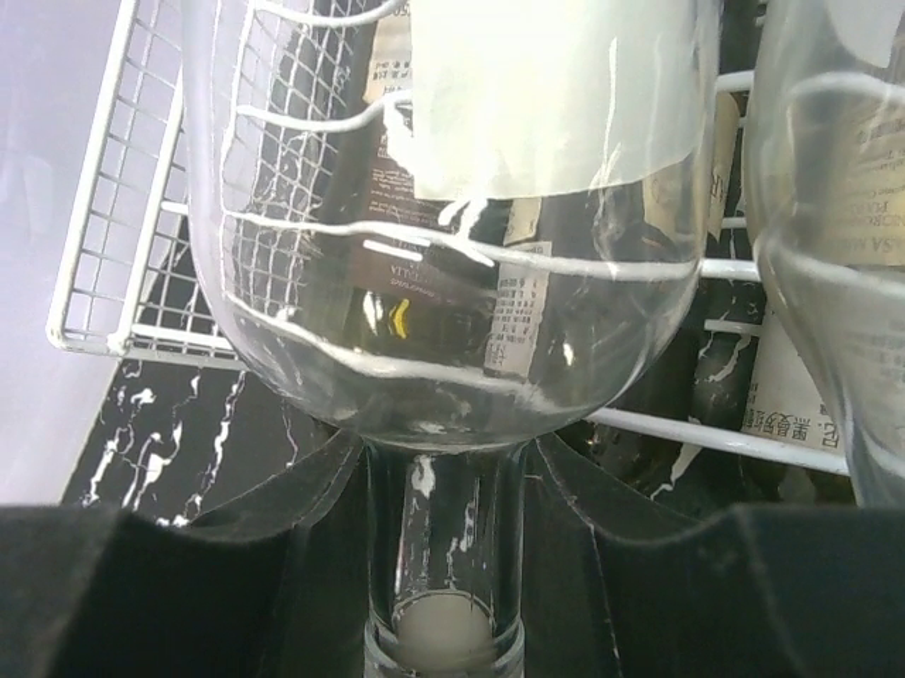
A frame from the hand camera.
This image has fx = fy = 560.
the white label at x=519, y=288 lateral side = right
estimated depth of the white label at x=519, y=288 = 84 mm
